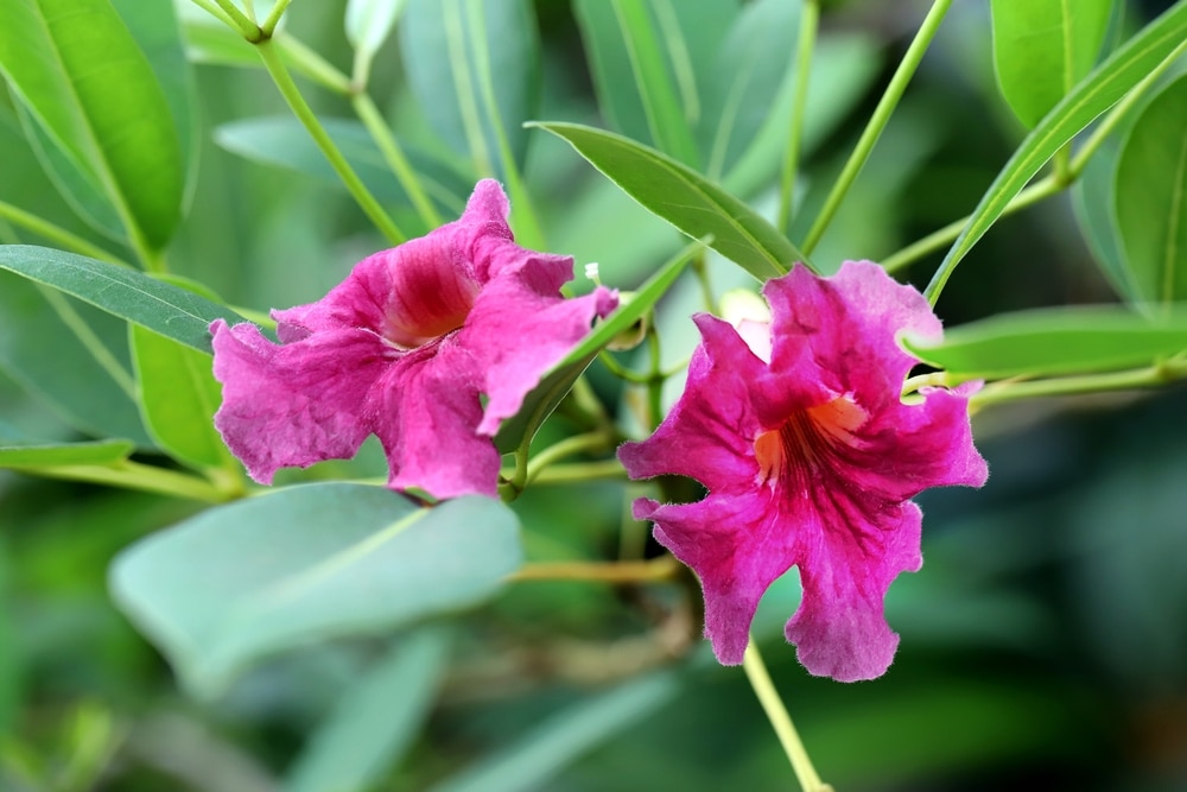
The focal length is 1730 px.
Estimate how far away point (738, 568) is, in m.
0.285
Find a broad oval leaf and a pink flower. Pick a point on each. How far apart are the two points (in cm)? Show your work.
Broad oval leaf: pixel (306, 572), depth ≈ 24.6 cm
Pink flower: pixel (807, 464), depth ≈ 29.7 cm
Difference in the image plane ≈ 7.9 cm
Depth difference = 29.7 − 24.6 = 5.1 cm
Distance = √(difference in the image plane² + depth difference²) = √(7.9² + 5.1²) = 9.4 cm
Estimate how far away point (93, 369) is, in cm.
38.4
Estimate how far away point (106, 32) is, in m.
0.312
